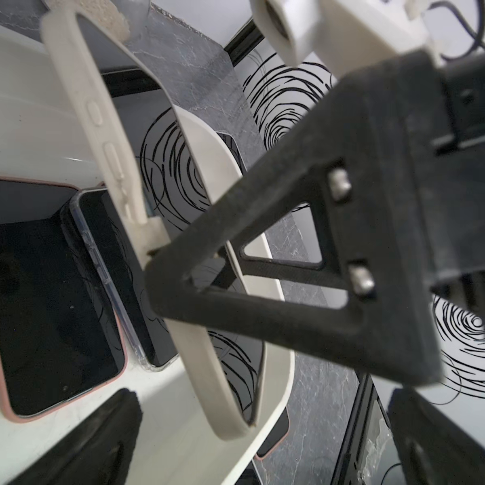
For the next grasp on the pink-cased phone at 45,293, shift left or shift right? left
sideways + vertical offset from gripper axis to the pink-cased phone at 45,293 14.8 centimetres left / 2.3 centimetres down
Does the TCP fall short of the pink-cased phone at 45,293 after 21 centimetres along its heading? no
